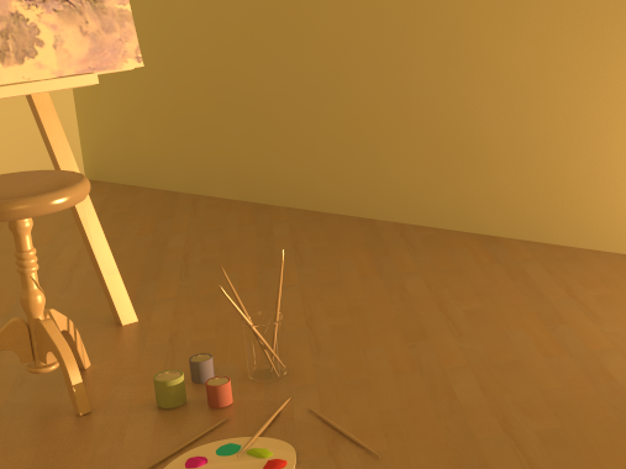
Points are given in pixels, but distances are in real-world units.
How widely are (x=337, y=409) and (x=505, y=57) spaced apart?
155cm

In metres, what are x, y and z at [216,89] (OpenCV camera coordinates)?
(-0.40, -0.60, 4.60)

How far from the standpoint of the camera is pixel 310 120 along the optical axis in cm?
429

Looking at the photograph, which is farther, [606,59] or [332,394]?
[606,59]

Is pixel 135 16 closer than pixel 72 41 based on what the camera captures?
No

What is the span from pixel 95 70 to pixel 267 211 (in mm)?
1392

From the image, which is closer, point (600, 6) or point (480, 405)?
point (480, 405)

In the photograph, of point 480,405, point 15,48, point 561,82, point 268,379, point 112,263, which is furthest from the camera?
point 561,82

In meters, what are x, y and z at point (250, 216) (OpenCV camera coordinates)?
(-0.25, -0.07, 4.41)

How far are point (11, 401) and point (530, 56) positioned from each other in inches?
75.7

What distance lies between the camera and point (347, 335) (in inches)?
121

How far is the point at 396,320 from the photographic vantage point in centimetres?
314

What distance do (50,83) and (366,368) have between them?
1193 mm

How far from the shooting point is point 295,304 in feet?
11.0

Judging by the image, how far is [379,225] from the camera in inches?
162

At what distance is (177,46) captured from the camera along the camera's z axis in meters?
4.68

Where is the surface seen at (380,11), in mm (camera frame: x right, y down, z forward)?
(245, -804, 3923)

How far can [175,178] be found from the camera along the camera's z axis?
4918mm

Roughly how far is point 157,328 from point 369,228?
110cm

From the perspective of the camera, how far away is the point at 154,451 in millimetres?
2500

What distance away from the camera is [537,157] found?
3.65m

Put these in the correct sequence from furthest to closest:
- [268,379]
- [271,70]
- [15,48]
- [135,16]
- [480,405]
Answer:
1. [135,16]
2. [271,70]
3. [15,48]
4. [268,379]
5. [480,405]

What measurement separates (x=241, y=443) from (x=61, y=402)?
0.57 meters
